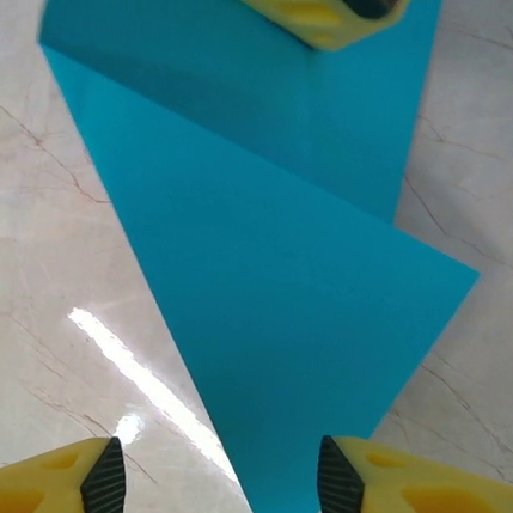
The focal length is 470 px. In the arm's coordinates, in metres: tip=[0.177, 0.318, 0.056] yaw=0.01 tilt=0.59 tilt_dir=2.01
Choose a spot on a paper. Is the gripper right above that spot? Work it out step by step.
Paper: at (279, 294)
Spot straight below the gripper: (256, 420)
Gap right in the image ≈ 0.007 m
Gap up in the image ≈ 0.034 m
Image right, in the arm's axes = (cos(yaw), sin(yaw)) = (cos(0.01), sin(0.01)) = (1.000, 0.010)
Image up, in the arm's axes = (-sin(yaw), cos(yaw)) = (-0.010, 1.000)
Move = gap right × image right + gap up × image up = 0.007 × (1.000, 0.010) + 0.034 × (-0.010, 1.000) = (0.007, 0.034) m
New position = tip + move = (0.177, 0.318) + (0.007, 0.034) = (0.184, 0.352) m
Distance to move = √(0.007² + 0.034²) = 0.035 m
Lined up (within 0.02 m)? 0.035 ≥ 0.02, so no
